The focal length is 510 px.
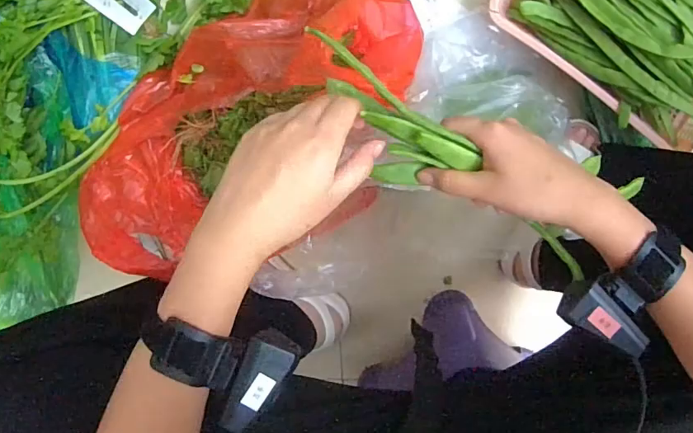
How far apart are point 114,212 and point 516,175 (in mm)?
496

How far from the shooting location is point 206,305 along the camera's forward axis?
299 mm

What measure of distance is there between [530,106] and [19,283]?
634 millimetres

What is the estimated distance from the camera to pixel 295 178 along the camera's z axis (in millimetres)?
306

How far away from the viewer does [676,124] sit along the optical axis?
22.21 inches

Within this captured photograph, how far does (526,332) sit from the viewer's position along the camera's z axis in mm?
715

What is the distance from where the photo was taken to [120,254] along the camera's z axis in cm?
53.4

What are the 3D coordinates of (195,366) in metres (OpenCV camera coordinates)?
(-0.091, 0.092, 0.290)

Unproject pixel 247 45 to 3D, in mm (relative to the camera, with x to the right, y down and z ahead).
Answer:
(-105, -184, 517)

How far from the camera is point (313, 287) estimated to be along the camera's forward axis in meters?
0.480

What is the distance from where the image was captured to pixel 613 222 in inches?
11.78

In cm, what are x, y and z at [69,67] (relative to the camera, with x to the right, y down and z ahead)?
(-39.1, -21.2, 62.3)

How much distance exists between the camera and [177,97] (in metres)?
0.578

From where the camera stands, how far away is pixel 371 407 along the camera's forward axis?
0.406 meters
